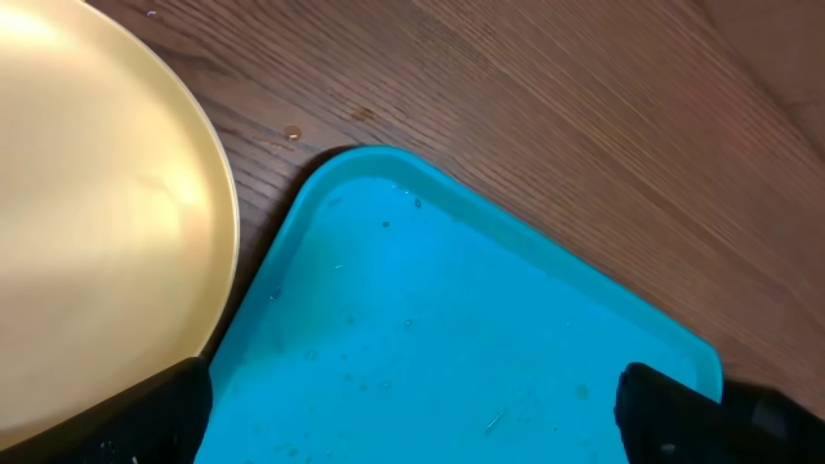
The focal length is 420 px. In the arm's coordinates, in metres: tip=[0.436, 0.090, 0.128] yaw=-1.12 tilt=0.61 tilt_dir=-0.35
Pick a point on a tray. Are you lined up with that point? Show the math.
Tray: at (431, 343)
Where the gripper would land, going straight down: (296, 286)
Gap right in the picture ~ 0.079 m
Gap up in the picture ~ -0.039 m
Picture right, in the arm's axes = (cos(yaw), sin(yaw)) = (cos(-1.12), sin(-1.12)) = (0.436, -0.900)
Picture up, in the arm's axes = (-sin(yaw), cos(yaw)) = (0.900, 0.436)
Move = gap right * picture right + gap up * picture up = 0.079 * (0.436, -0.900) + (-0.039) * (0.900, 0.436) = (-0.001, -0.088) m
Goal = tip + move = (0.436, 0.090) + (-0.001, -0.088) = (0.435, 0.002) m
Distance to move = sqrt((-0.001)**2 + (-0.088)**2) = 0.088 m
Lined up (within 0.02 m)? 0.088 >= 0.02, so no
